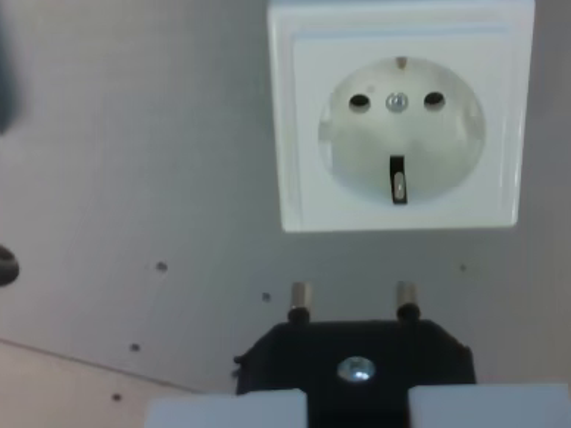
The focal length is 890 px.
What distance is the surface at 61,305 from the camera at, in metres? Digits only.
0.309

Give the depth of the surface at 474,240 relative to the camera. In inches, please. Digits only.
11.2

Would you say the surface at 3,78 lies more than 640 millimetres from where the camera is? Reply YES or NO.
NO

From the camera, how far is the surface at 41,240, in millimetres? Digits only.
295

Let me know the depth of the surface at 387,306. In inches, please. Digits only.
11.8

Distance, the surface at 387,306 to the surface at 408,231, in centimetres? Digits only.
3.1

